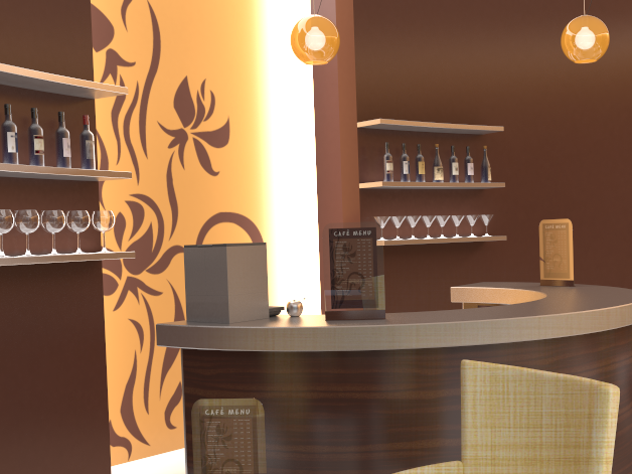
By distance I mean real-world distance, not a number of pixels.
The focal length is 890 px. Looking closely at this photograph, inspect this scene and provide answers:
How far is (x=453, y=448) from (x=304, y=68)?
14.2 feet

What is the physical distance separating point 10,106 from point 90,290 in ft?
3.58

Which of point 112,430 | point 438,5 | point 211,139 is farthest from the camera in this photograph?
point 438,5

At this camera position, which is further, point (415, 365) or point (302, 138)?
point (302, 138)

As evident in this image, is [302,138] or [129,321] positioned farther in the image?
[302,138]

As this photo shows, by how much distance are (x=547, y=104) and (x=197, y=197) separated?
315 centimetres

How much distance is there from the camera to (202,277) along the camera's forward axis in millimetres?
3922

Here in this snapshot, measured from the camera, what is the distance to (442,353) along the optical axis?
3.58 metres

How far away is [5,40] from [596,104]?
5.14 m

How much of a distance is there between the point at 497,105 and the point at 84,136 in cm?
381

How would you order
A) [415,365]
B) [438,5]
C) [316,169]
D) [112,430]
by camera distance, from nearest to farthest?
[415,365] < [112,430] < [438,5] < [316,169]

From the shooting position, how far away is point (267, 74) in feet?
22.8

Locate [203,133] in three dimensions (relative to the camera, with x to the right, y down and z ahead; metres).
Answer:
(-0.80, -0.74, 6.49)

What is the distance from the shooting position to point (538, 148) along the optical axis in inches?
296

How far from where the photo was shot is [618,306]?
13.0 ft

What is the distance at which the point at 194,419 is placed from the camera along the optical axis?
2.53 meters

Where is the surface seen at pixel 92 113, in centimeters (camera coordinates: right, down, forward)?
(-121, -67, 494)

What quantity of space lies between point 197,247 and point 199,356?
18.9 inches

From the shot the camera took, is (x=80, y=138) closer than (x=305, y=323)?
No

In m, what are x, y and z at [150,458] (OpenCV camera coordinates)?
(-1.11, 1.49, 6.04)

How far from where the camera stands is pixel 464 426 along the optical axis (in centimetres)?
301

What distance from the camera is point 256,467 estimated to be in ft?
8.21

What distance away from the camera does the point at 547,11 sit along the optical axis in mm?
7562
